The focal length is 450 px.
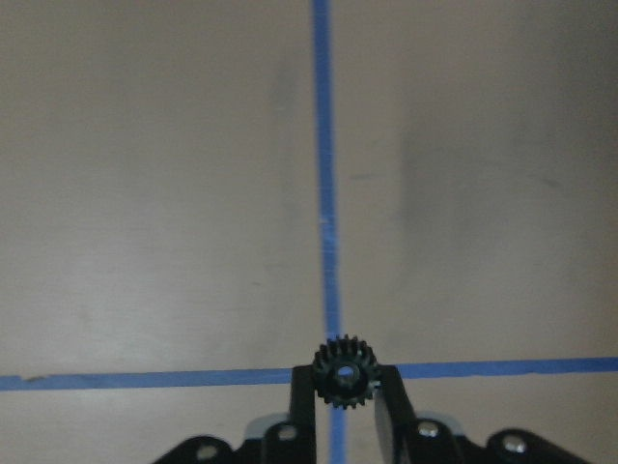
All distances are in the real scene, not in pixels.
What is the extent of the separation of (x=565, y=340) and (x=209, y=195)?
9.04 inches

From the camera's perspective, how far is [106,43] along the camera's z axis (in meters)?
0.239

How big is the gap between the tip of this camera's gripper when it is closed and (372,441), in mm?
142

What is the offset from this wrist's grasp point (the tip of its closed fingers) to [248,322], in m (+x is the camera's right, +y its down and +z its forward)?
(-0.049, -0.004, 0.106)

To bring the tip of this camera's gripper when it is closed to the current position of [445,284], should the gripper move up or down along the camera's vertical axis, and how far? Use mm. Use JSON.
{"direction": "up", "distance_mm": 27}

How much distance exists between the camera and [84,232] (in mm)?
255

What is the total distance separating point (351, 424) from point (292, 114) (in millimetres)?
190

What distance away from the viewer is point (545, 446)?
0.104 meters

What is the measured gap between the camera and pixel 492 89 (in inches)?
9.75

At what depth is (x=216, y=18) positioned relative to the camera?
239 mm

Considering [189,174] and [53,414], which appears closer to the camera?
[189,174]

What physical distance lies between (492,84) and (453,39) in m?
0.033

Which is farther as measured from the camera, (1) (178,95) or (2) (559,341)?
(2) (559,341)

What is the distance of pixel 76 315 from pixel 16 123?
113 mm

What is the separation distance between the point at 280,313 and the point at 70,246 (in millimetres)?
126

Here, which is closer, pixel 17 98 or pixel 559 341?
pixel 17 98

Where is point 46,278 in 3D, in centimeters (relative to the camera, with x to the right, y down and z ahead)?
(-15.3, 2.7, 25.9)

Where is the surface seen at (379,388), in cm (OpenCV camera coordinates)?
(2.2, 5.0, 14.5)

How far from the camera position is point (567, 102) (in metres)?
0.250

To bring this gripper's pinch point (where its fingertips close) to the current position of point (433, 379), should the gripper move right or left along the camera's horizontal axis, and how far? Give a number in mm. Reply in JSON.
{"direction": "right", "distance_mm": 63}

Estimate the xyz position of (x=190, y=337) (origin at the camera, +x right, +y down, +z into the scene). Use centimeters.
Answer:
(-7.1, 6.3, 26.6)

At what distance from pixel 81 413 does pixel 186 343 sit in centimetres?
8.0

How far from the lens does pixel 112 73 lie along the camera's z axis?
0.242 m

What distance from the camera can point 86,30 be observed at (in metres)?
0.238

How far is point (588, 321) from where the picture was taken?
27.1cm
